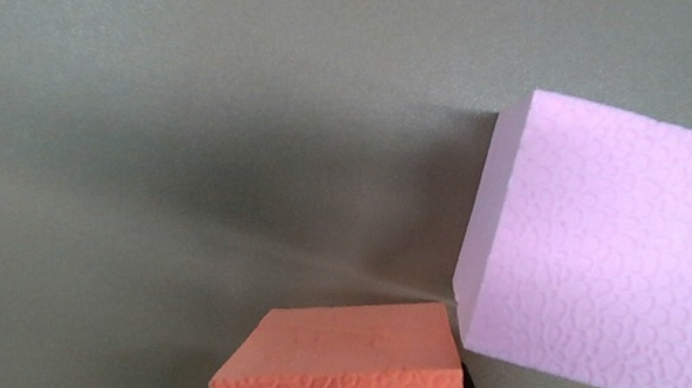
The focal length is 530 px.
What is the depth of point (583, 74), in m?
0.170
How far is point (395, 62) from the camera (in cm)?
17.3
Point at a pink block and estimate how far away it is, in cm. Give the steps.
Pixel: (627, 238)
Edges: (587, 383), (661, 123)
Size in the image = sqrt((661 - 587)^2 + (383 - 123)^2) = 270 px
Physical size ≈ 5.8 cm
Depth = focal length * physical size / size in the image = 530 * 5.8 / 270 = 11.4 cm
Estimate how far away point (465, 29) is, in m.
0.171
